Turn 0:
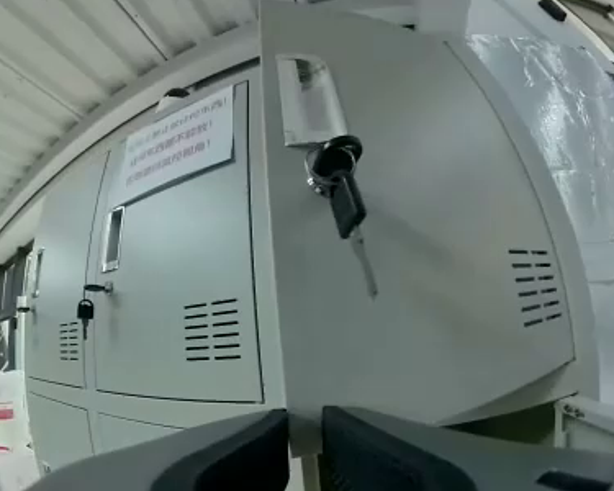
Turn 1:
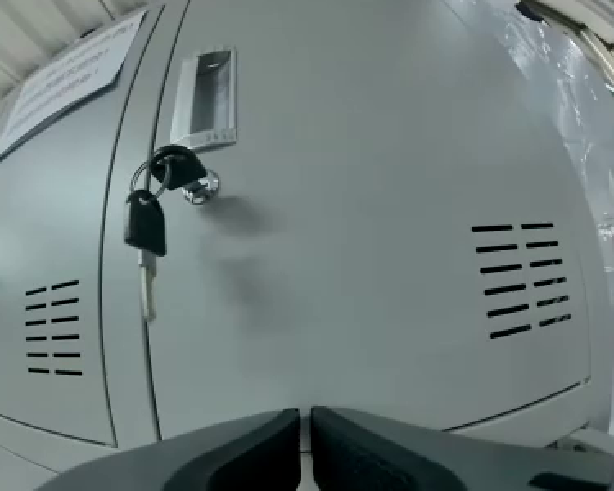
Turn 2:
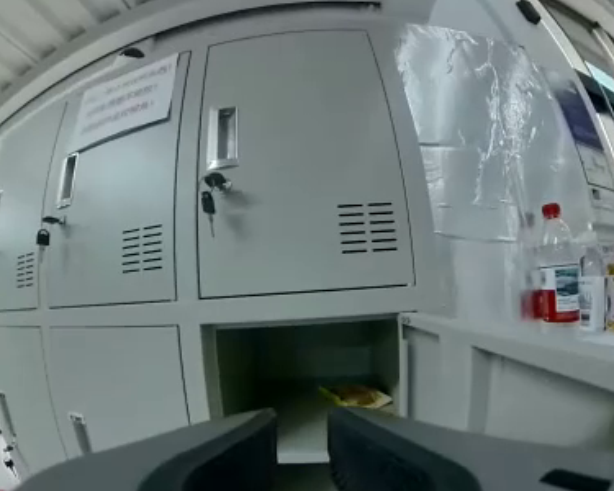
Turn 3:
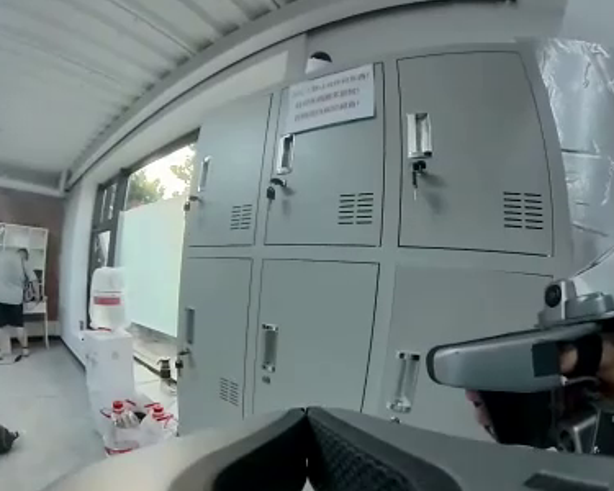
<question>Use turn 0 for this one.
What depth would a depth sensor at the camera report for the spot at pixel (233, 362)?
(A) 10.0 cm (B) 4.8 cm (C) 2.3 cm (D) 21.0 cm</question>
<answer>(D) 21.0 cm</answer>
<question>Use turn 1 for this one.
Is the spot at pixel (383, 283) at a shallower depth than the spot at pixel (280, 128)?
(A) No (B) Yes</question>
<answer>(B) Yes</answer>
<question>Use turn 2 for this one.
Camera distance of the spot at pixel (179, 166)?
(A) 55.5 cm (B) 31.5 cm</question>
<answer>(B) 31.5 cm</answer>
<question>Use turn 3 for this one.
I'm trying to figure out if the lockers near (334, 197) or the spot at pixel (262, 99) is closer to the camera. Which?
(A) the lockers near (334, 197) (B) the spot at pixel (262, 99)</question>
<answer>(A) the lockers near (334, 197)</answer>
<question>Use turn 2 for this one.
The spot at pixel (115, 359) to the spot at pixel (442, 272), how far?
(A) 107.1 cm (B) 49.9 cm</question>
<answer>(B) 49.9 cm</answer>
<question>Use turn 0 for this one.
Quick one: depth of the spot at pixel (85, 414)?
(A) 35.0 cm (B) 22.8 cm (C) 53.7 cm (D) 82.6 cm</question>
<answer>(B) 22.8 cm</answer>
